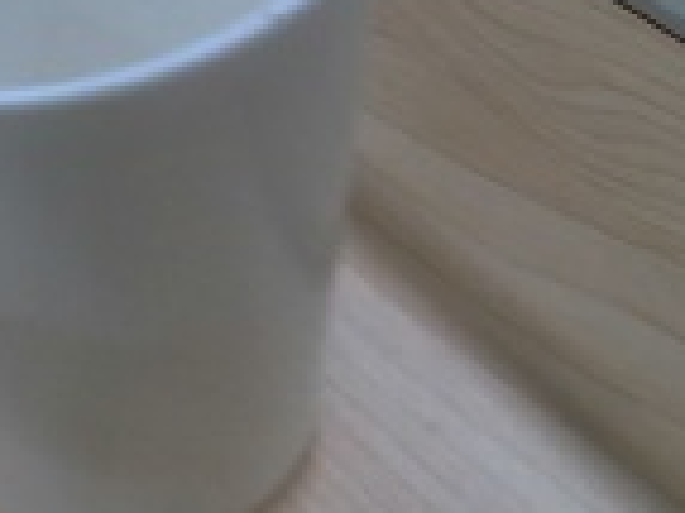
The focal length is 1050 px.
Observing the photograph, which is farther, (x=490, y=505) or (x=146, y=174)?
(x=490, y=505)

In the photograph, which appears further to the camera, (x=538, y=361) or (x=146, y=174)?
(x=538, y=361)

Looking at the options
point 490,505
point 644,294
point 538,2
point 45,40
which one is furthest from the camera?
point 538,2

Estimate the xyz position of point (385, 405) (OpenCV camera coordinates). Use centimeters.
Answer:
(0.7, 2.6, 18.2)

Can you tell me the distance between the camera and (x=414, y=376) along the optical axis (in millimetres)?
186

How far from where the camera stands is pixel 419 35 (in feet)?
0.79

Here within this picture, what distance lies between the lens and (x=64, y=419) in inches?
4.98

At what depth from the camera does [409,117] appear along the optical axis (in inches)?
8.89

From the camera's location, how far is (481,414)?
0.18 metres

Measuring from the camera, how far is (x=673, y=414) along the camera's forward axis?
184 millimetres

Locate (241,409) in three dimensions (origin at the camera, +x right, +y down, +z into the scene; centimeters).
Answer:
(-1.4, 2.1, 13.9)

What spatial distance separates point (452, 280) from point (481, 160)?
0.03 metres

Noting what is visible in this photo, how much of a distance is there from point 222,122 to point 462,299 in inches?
4.23

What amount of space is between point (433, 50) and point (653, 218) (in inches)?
2.43

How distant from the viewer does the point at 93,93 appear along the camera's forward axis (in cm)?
8.6

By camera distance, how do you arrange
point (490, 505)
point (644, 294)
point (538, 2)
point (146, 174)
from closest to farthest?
point (146, 174) → point (490, 505) → point (644, 294) → point (538, 2)

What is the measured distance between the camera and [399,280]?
7.82 inches

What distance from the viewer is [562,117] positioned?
0.23 meters

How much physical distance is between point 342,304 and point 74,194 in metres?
0.10

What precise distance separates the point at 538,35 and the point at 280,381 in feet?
0.43

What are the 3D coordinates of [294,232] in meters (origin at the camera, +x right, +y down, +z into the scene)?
(-0.006, -0.003, 0.119)

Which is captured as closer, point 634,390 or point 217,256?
point 217,256

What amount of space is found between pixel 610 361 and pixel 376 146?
6.5 cm
